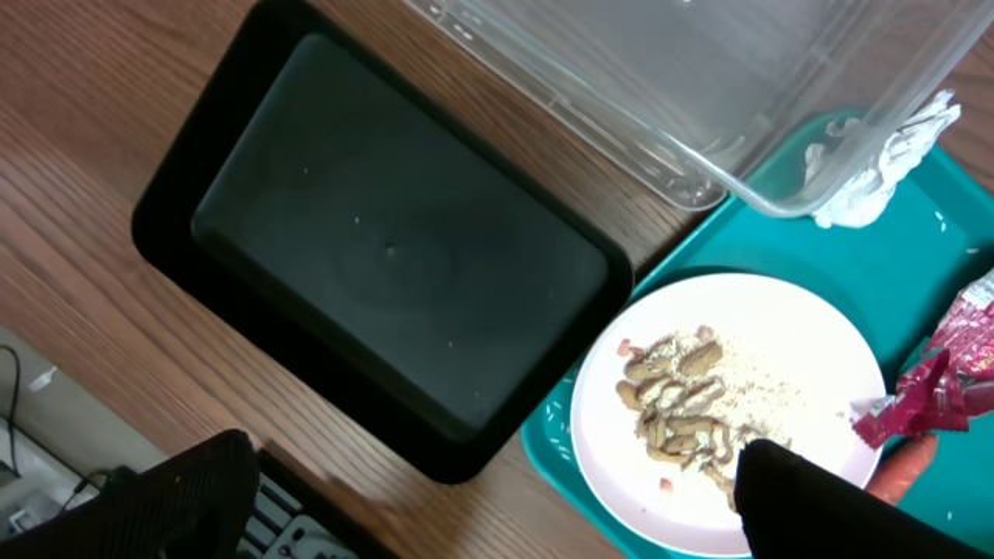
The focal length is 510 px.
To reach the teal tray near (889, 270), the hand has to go right.
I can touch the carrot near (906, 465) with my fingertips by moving 9.9 inches right, 6.5 inches down and 6.1 inches forward.
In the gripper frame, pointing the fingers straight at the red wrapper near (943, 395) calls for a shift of 10.2 inches right and 4.5 inches down.
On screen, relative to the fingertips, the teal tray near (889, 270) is higher.
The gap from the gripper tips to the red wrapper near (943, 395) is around 12.9 inches.
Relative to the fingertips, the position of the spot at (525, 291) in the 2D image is higher.
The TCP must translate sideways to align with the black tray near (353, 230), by 3.8 inches left.
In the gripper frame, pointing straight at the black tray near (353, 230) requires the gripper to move down.
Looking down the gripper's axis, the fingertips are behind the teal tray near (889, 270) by 8.1 inches.
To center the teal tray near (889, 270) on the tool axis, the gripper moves 9.4 inches right and 2.2 inches down.
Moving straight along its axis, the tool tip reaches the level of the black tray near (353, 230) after 9.6 inches.
